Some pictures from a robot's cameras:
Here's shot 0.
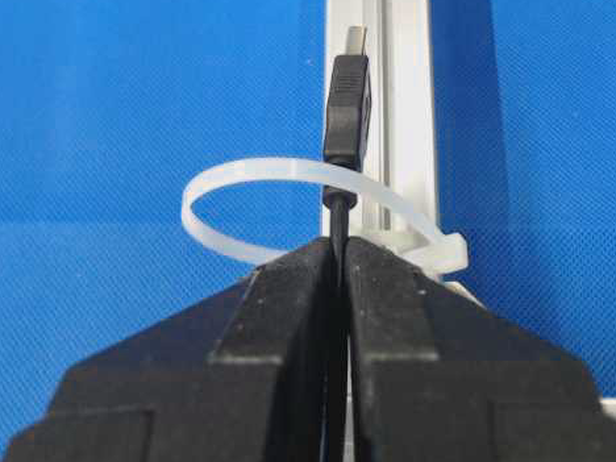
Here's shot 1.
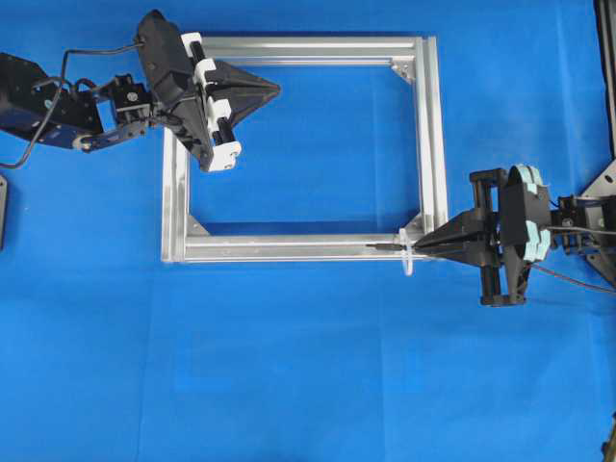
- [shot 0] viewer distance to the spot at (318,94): 10.4 inches
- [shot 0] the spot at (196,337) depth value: 3.6 inches
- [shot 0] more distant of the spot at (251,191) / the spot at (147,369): the spot at (251,191)
